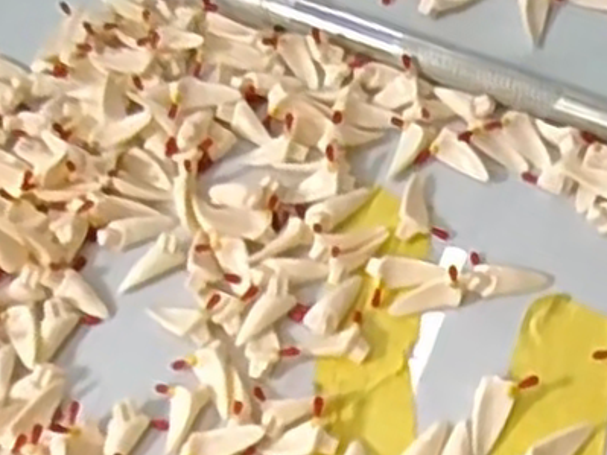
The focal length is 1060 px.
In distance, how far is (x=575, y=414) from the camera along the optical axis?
7.65 inches

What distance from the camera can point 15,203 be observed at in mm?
236

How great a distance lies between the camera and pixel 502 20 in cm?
24.9

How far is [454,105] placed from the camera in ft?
0.77

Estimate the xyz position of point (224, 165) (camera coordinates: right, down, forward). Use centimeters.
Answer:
(-1.8, -1.4, 23.9)

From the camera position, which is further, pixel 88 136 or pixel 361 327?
pixel 88 136

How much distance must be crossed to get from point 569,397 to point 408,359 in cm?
3.2

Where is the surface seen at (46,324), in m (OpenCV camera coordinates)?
(-0.052, 0.020, 0.220)

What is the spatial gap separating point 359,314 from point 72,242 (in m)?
0.06

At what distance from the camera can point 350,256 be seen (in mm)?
218

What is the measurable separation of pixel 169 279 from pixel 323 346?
0.04 meters

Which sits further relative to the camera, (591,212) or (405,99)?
(405,99)

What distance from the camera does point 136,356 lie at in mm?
216

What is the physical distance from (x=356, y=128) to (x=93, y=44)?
68 millimetres

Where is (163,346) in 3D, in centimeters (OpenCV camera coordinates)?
(-2.8, 2.4, 21.5)

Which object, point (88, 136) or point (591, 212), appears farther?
point (88, 136)

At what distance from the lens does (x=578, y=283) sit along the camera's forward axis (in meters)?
0.21

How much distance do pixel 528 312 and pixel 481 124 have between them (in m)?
0.05

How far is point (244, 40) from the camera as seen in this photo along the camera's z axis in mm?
255

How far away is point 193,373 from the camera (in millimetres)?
210

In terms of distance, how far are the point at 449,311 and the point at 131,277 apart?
67 millimetres
